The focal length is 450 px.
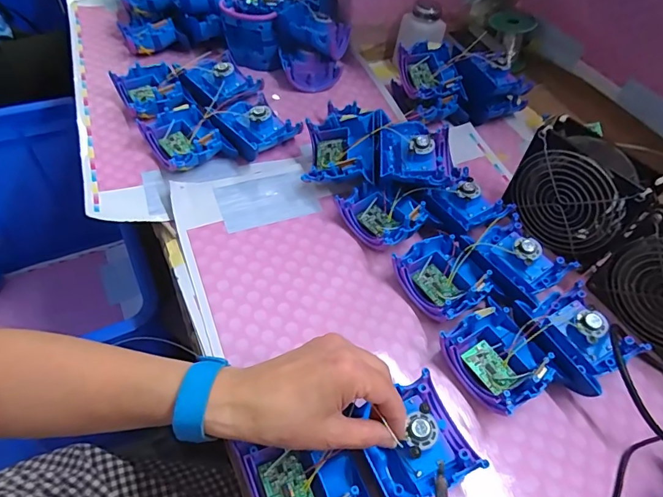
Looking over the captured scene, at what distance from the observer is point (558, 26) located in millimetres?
685

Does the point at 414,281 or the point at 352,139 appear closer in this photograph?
the point at 414,281

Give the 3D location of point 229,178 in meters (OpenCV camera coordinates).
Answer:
(-0.119, -0.082, 0.519)

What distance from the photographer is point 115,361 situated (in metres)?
0.30

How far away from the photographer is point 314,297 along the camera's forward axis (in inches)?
17.08

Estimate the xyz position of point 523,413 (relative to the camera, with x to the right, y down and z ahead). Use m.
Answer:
(0.165, 0.141, 0.382)

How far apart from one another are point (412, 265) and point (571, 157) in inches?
7.30

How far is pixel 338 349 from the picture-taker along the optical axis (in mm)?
292

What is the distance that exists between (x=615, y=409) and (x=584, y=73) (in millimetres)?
509

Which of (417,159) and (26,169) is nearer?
(417,159)

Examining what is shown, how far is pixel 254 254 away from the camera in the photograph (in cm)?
46.0

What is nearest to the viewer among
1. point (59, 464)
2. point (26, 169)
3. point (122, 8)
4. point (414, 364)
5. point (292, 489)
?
point (292, 489)

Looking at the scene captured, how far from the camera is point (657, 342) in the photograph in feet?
1.39

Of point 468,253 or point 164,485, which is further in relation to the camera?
point 164,485

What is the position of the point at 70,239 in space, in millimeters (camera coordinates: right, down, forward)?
(-540, -18, 924)

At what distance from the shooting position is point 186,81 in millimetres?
571

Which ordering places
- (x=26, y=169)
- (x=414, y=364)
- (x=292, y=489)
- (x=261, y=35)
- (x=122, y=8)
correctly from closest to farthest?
(x=292, y=489)
(x=414, y=364)
(x=261, y=35)
(x=122, y=8)
(x=26, y=169)

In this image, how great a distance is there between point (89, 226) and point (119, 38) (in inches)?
16.19

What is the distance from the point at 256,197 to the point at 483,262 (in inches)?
10.02

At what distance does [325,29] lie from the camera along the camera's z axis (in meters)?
0.61

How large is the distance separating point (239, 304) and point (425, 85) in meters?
0.38

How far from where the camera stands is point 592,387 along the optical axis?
36.8 centimetres

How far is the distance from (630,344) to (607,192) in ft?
0.46
